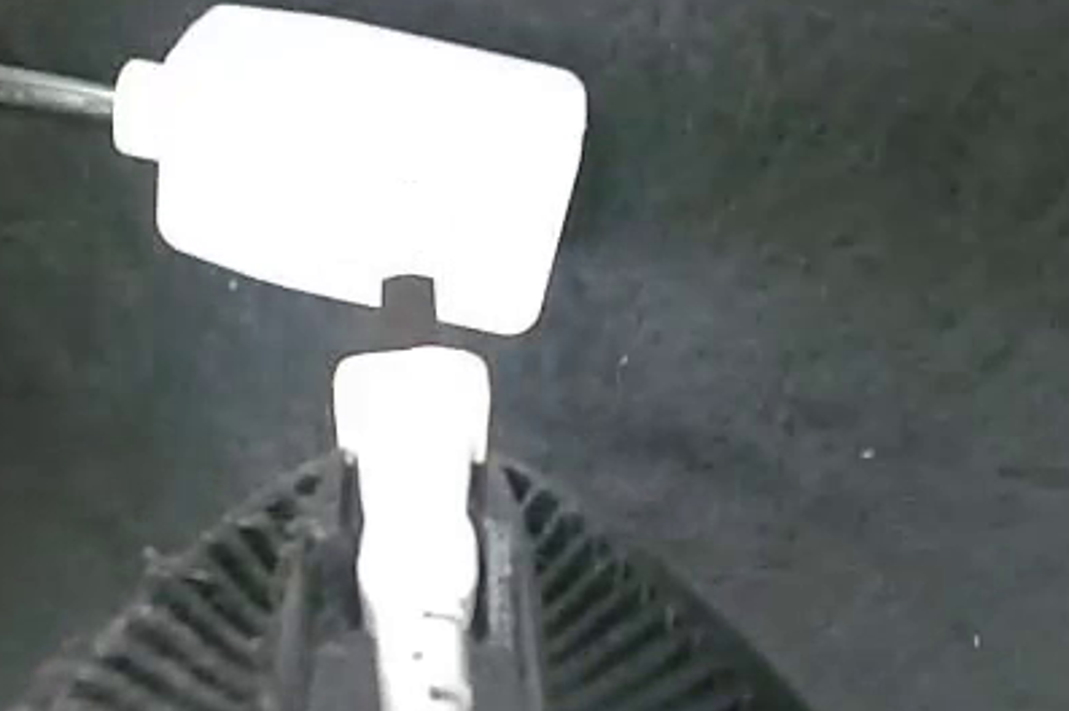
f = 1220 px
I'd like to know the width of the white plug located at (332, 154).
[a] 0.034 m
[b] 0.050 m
a
